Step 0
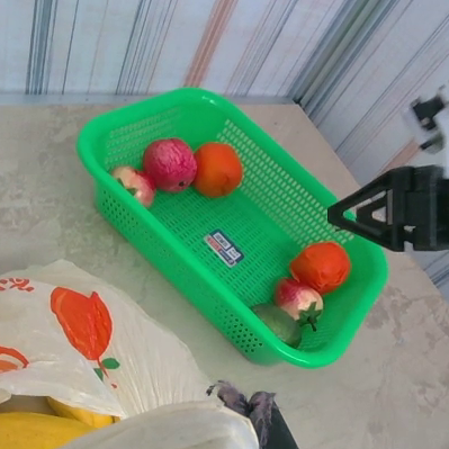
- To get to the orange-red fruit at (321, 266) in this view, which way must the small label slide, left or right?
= right
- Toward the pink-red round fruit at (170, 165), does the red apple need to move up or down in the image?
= up
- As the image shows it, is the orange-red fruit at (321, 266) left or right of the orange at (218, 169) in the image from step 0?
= right
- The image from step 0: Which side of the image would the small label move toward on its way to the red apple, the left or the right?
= right
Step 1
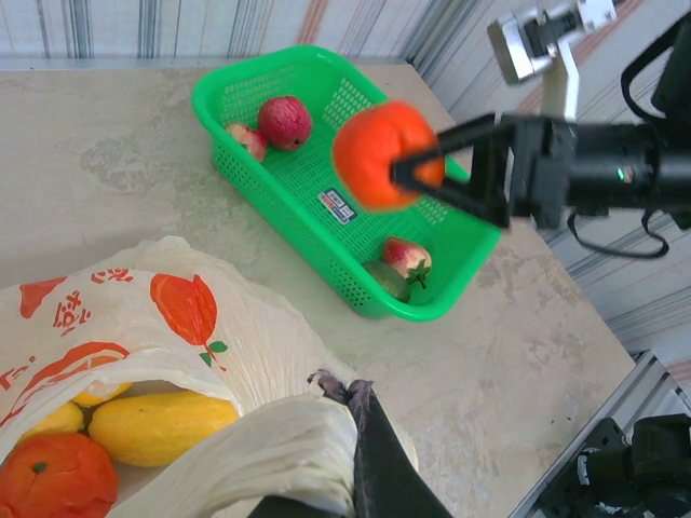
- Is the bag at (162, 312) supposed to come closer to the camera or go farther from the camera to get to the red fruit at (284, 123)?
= farther
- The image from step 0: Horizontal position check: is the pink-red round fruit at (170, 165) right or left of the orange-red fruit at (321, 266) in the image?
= left
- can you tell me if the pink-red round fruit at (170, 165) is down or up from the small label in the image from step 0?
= up
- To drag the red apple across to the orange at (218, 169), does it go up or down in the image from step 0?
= up
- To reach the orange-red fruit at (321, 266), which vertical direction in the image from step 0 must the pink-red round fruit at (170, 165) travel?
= down
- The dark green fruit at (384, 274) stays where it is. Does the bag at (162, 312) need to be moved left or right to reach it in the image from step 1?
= right
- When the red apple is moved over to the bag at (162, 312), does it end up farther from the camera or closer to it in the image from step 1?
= closer
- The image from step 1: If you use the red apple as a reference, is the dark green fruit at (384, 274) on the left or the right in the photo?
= right
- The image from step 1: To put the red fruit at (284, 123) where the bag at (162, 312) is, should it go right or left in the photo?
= left
